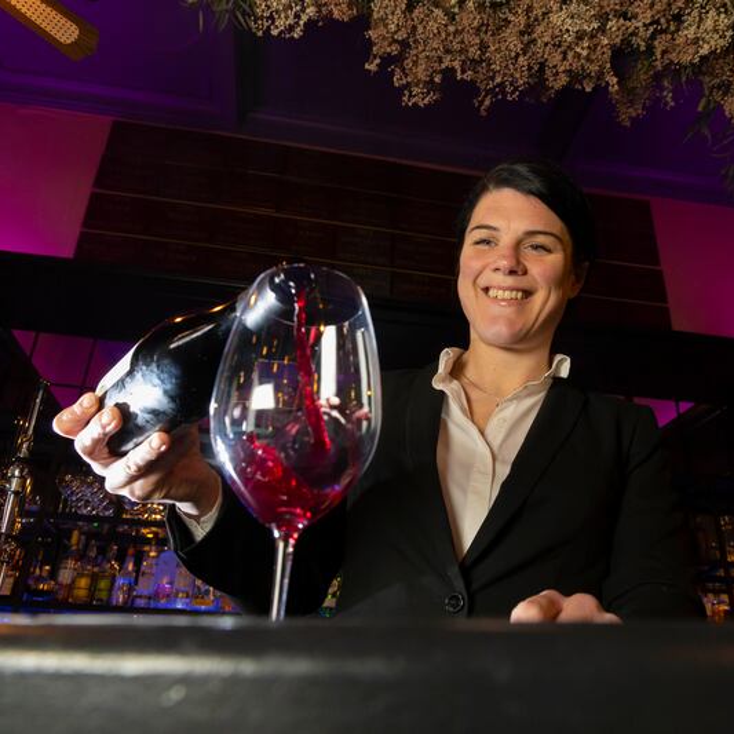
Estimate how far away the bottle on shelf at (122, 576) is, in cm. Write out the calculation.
Opposite edges: (131, 546), (116, 607)
True size ≈ 28.4 cm
Size in pixels = √((131 - 116)² + (607 - 546)²) = 63 px
Focal length ≈ 730 px
Distance = focal length · true size / size in pixels = 730 · 28.4 / 63 = 329.1 cm
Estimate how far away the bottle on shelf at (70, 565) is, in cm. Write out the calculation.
Opposite edges: (73, 529), (64, 602)
True size ≈ 33.3 cm
Size in pixels = √((73 - 64)² + (602 - 529)²) = 74 px
Distance = focal length · true size / size in pixels = 730 · 33.3 / 74 = 328.5 cm
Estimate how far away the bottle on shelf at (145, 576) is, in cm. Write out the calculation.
Opposite edges: (148, 545), (141, 607)
True size ≈ 28.8 cm
Size in pixels = √((148 - 141)² + (607 - 545)²) = 62 px
Distance = focal length · true size / size in pixels = 730 · 28.8 / 62 = 339.1 cm
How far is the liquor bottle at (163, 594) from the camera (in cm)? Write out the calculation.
Opposite edges: (168, 577), (158, 607)
True size ≈ 14.9 cm
Size in pixels = √((168 - 158)² + (607 - 577)²) = 32 px
Distance = focal length · true size / size in pixels = 730 · 14.9 / 32 = 339.9 cm
